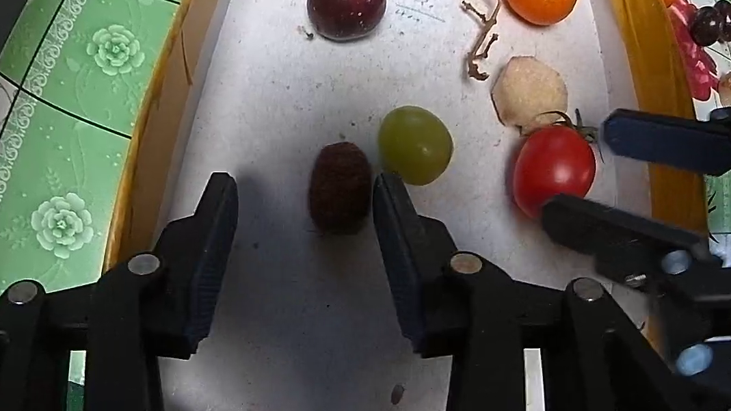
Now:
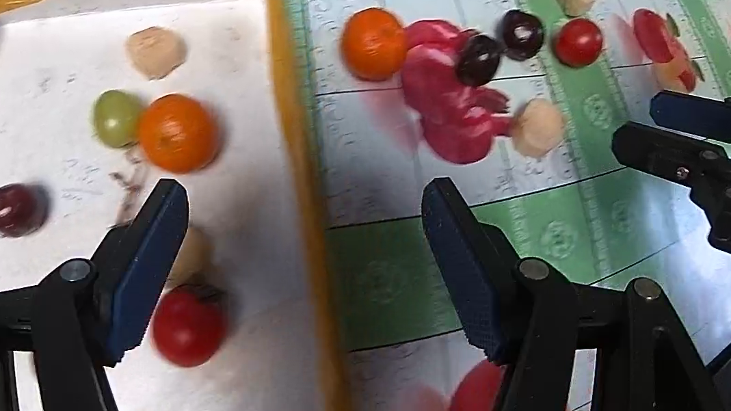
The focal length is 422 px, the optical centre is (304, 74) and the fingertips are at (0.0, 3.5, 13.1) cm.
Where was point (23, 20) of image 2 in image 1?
out of view
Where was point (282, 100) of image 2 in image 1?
out of view
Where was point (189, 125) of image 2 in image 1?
out of view
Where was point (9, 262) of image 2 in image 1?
[309, 71]
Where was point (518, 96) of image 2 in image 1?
[720, 66]
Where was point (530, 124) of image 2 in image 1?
out of view
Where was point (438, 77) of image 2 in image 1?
[680, 28]
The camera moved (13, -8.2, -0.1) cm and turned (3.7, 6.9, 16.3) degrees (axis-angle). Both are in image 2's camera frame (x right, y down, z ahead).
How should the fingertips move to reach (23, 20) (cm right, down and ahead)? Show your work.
Match in image 1: out of view, so can't triangulate
Estimated depth ≈ 22.2 cm
Right of the camera ≈ -17.7 cm
Down from the camera ≈ -3.4 cm
From the fingertips = (right, down, depth) − fingertips = (-17.7, -3.4, 22.2) − (0.0, 3.5, 13.1) = (-17.7, -6.9, 9.1) cm
Would the fingertips close on that exact spot? no
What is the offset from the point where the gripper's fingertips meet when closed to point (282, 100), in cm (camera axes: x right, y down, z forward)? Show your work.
Match in image 1: out of view, so can't triangulate
Estimated depth ≈ 18.5 cm
Right of the camera = (x − centre x) × depth ÷ focal length = (282 − 304) × 18.5 ÷ 422 = -1.0 cm
Down from the camera = (y − centre y) × depth ÷ focal length = (100 − 74) × 18.5 ÷ 422 = 1.1 cm
From the fingertips = (right, down, depth) − fingertips = (-1.0, 1.1, 18.5) − (0.0, 3.5, 13.1) = (-1.0, -2.4, 5.4) cm
Would the fingertips close on that exact spot? no
